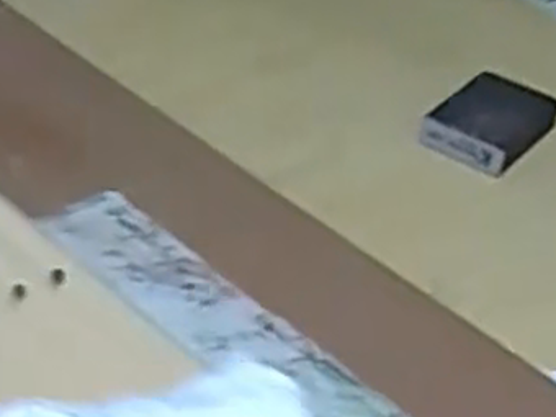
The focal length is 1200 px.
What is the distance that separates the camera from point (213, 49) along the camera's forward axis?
3.440 ft

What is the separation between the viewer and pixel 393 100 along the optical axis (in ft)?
3.165

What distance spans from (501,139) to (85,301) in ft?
1.486

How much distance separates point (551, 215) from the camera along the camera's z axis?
2.814 feet

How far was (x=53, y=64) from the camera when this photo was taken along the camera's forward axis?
0.951 meters

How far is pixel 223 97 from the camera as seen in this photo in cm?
100.1

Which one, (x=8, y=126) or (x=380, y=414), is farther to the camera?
(x=8, y=126)

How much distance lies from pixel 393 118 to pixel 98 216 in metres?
0.364

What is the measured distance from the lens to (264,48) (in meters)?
1.059

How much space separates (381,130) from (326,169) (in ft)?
0.211

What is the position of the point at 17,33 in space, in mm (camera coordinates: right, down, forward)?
(-221, -148, 1004)

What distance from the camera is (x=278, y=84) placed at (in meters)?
1.025

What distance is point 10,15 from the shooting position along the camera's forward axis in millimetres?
1034

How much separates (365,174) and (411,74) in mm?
143

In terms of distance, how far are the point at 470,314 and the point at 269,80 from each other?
0.333 m

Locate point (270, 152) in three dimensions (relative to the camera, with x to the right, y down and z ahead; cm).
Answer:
(-0.6, -4.3, 92.3)

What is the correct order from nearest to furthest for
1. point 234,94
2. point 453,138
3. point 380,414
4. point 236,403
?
point 236,403
point 380,414
point 453,138
point 234,94

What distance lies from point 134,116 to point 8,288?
356 mm

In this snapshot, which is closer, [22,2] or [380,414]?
[380,414]

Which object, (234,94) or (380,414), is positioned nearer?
(380,414)

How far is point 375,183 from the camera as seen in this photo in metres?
0.868

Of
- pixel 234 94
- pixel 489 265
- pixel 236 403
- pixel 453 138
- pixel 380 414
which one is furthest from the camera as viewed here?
pixel 234 94

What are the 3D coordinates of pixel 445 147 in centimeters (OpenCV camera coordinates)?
(12.5, -4.5, 90.8)
